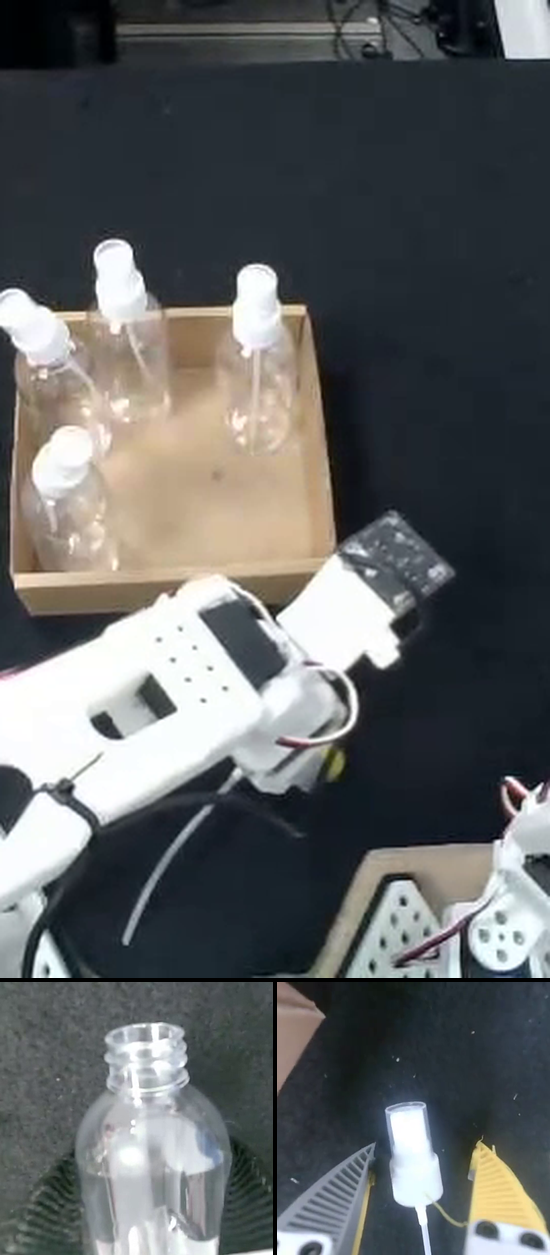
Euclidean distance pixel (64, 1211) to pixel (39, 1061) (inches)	2.1
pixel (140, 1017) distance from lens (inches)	4.7
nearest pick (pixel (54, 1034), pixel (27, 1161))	pixel (54, 1034)
